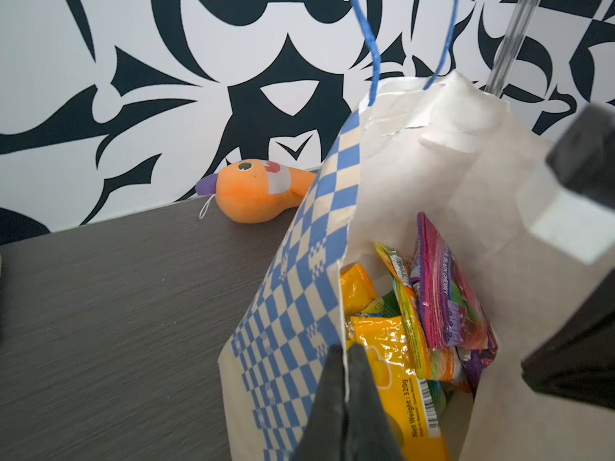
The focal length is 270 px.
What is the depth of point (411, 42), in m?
0.613
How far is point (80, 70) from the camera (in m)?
0.376
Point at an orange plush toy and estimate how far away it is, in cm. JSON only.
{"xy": [256, 188], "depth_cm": 42.0}
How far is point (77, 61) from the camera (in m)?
0.370
